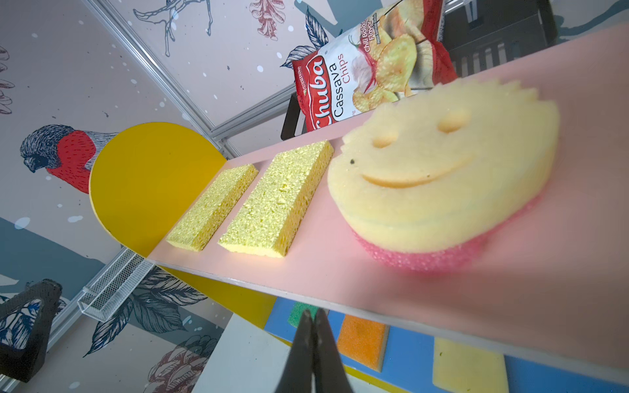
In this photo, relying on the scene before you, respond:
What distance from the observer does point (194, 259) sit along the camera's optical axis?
0.24 metres

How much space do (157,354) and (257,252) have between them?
71.8 cm

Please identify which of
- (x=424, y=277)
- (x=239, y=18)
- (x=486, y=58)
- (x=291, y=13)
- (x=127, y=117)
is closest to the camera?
(x=424, y=277)

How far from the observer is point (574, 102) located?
124mm

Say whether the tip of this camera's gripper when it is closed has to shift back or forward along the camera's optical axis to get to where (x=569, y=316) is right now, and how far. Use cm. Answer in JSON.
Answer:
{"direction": "back", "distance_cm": 2.1}

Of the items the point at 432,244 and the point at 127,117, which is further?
the point at 127,117

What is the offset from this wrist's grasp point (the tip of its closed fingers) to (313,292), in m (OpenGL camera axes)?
(0.001, -0.005, -0.038)

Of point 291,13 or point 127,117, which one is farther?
point 127,117

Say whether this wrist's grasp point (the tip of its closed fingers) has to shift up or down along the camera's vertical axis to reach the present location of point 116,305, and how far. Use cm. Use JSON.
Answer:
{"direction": "down", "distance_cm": 18.4}

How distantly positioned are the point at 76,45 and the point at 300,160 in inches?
28.96

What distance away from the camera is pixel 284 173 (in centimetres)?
22.4

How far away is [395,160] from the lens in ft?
0.36

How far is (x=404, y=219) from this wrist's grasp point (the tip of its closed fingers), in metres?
0.06

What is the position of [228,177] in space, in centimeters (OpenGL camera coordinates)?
(-11.8, 2.1, -30.8)

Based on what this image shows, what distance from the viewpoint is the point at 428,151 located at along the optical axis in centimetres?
10.1

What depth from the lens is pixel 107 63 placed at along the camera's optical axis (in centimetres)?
59.1

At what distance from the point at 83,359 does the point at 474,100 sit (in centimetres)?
85.4

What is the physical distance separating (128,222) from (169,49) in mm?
538

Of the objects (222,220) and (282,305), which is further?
(282,305)

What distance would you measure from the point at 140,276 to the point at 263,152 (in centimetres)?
45.4

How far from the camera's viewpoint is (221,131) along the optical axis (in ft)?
2.36

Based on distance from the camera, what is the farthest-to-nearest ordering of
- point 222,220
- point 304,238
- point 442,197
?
point 222,220
point 304,238
point 442,197

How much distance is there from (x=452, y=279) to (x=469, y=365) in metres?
0.24

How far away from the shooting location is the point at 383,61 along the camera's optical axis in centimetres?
33.0

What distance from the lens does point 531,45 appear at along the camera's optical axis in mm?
276

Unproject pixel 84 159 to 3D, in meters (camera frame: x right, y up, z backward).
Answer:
(-0.570, 0.080, -0.547)

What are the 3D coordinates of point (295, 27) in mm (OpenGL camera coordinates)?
(-38, 326, -461)
